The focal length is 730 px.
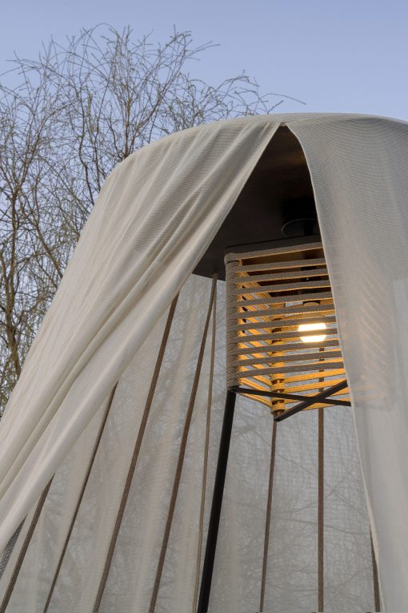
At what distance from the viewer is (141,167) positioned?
208 centimetres

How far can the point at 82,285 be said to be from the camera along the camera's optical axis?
1.92 metres

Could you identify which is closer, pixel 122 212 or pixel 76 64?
pixel 122 212

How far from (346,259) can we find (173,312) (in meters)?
1.33

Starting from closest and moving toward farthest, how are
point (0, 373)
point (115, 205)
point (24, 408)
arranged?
point (24, 408), point (115, 205), point (0, 373)

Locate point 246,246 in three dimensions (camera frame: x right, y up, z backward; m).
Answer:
(0.14, 0.20, -2.40)

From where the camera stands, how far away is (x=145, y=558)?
296cm

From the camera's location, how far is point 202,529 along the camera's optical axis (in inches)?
119

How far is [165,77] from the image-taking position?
3.96 m

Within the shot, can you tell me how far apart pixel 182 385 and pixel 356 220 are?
1.48 metres

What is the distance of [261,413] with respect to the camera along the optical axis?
3.29m

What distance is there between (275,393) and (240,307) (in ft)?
1.01

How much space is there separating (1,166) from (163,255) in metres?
2.46

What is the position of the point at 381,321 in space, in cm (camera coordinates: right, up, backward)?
(39, -3, -162)

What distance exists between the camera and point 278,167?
2.07m

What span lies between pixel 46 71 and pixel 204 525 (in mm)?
2457

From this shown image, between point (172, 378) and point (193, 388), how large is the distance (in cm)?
12

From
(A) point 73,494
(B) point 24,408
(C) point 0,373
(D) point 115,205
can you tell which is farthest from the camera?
(C) point 0,373

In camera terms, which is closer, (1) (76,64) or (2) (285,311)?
(2) (285,311)

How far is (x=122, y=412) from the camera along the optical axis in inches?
115

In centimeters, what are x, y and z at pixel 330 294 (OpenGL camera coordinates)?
(40, 4, -236)

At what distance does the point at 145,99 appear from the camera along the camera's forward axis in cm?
391

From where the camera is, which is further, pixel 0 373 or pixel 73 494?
pixel 0 373
